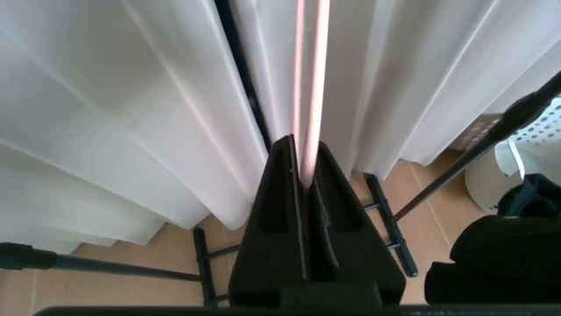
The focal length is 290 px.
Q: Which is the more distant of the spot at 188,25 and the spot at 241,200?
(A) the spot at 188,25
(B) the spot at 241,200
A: (B) the spot at 241,200
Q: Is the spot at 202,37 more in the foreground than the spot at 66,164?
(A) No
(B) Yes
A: (B) Yes
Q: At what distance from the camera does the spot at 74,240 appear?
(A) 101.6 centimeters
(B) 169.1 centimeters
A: (A) 101.6 centimeters
